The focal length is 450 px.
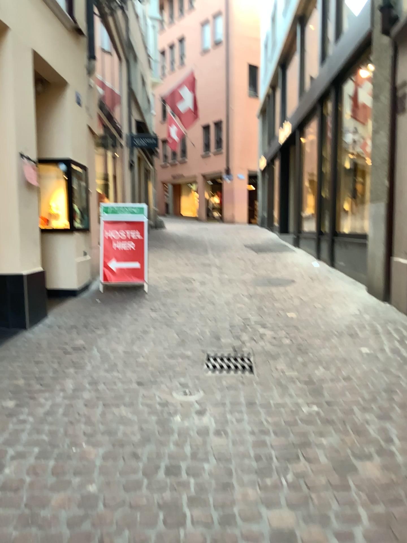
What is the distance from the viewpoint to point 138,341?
3.82 m

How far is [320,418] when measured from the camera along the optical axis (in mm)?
2471

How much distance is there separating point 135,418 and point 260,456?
29.5 inches

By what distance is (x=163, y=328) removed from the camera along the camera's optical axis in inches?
165

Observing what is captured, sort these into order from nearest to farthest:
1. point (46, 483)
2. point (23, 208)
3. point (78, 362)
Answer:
point (46, 483)
point (78, 362)
point (23, 208)

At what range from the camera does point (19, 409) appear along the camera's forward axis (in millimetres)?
2609

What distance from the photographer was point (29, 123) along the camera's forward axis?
439cm

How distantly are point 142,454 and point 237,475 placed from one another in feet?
1.55

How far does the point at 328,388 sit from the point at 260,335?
3.97ft

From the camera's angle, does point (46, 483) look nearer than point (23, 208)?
Yes

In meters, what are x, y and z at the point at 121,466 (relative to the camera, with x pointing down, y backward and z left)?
(0.92, -2.06, 0.37)

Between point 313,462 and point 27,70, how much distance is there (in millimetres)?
4242

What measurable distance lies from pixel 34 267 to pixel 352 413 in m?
3.33

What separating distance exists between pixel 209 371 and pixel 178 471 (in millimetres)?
1190

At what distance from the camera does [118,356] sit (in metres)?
3.47

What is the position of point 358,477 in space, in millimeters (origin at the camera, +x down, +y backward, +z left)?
(919, -1953, -676)

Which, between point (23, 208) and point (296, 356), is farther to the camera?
point (23, 208)

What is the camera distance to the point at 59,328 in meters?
4.13

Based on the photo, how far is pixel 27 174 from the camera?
4.38m

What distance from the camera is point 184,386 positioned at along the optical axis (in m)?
2.94

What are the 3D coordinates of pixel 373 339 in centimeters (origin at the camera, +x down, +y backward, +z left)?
(61, -372, -141)

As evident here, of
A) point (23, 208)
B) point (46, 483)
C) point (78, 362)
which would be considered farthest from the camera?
point (23, 208)
